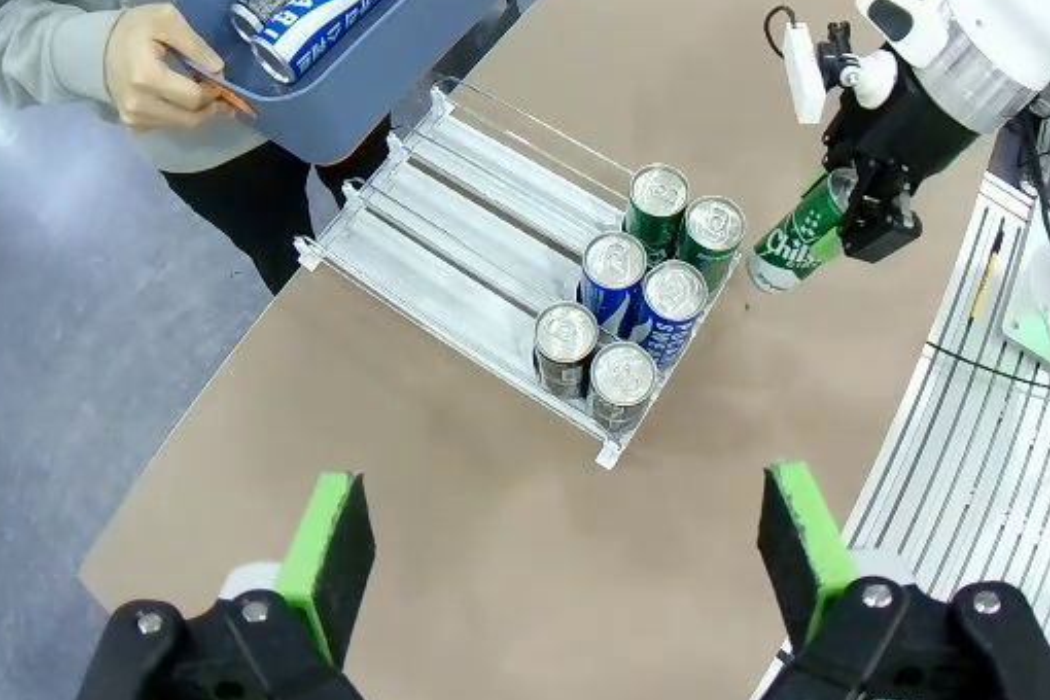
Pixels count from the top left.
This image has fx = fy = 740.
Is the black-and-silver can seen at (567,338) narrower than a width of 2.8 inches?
yes
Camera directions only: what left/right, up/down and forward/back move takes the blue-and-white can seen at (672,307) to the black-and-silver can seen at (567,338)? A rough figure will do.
left: 3 inches, down: 1 inch and forward: 0 inches
